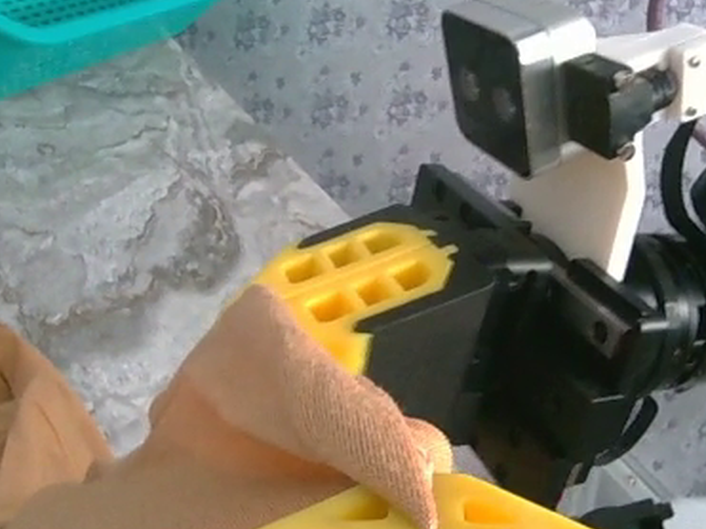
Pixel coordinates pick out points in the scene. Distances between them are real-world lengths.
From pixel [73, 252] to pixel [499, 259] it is 0.39 m.
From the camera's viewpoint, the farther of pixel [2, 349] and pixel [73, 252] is pixel [73, 252].
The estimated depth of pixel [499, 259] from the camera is 0.20 m.
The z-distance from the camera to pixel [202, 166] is 0.65 m.
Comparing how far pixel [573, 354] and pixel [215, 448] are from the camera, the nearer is pixel [215, 448].
